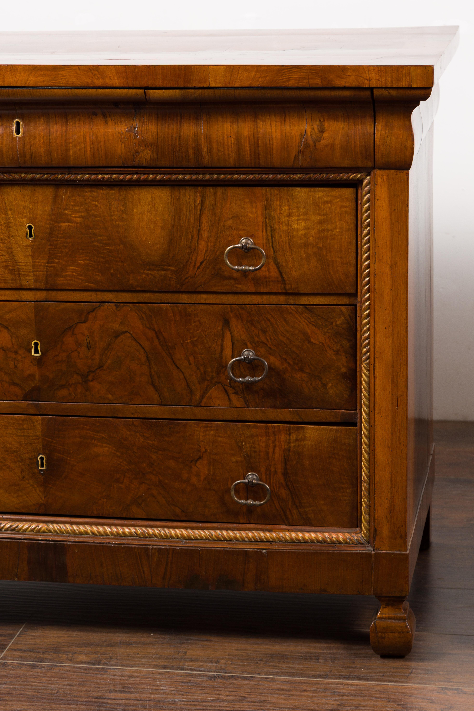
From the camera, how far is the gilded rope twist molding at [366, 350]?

Approximately 208cm.

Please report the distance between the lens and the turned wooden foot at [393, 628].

Approximately 213cm.

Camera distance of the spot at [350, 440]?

Approximately 212cm.

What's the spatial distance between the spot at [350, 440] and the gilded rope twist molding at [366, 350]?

Approximately 16cm.

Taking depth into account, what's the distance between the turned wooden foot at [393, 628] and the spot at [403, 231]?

Approximately 67cm.

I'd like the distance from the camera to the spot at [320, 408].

Approximately 212cm.

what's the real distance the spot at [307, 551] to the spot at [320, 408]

Approximately 24cm.

